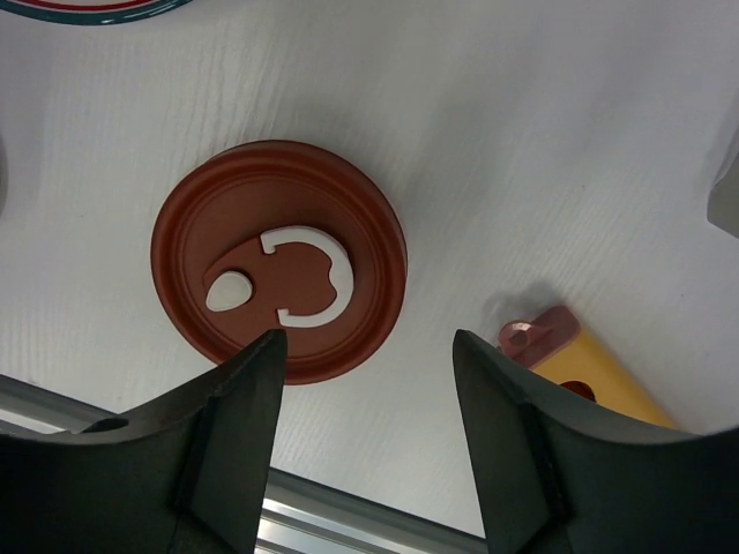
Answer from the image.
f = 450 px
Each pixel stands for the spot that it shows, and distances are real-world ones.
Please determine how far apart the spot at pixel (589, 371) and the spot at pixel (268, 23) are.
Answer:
19.9 centimetres.
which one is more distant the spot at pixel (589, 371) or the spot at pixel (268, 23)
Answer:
The spot at pixel (589, 371).
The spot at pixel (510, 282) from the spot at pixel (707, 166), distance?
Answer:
9.3 centimetres.
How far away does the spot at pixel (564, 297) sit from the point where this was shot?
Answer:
21.6 centimetres.
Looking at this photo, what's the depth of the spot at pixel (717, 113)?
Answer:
17.9 centimetres.
